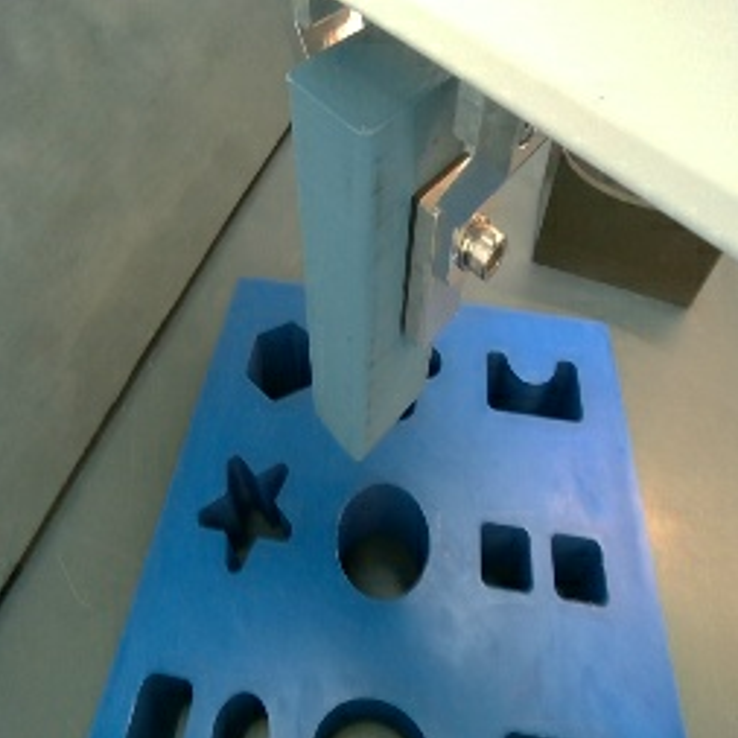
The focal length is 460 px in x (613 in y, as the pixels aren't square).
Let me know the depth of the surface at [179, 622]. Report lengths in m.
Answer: 0.193 m
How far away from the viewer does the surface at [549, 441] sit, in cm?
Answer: 23.5 cm
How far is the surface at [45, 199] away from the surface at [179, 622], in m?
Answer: 0.226 m
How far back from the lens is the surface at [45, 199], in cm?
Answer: 28.6 cm
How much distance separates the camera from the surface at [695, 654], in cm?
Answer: 23.4 cm
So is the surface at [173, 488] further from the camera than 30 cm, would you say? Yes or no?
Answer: No
